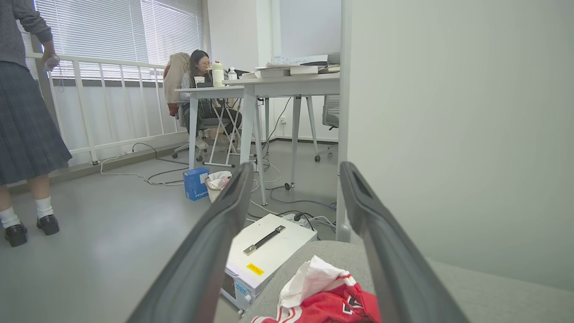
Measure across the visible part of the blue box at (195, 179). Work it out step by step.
Physical size: about 22.5 cm
Opposite edges: (195, 168), (195, 200)
Size in the image = 200 - 168 = 32 px
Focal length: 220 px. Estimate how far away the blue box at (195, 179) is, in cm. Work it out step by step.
Distance from the camera = focal length * physical size / size in the image = 220 * 22.5 / 32 = 154.7 cm
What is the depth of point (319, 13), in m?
2.673
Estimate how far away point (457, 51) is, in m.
0.479
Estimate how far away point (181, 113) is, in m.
2.297
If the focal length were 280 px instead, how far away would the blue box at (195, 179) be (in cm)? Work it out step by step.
Distance from the camera = focal length * physical size / size in the image = 280 * 22.5 / 32 = 196.9 cm
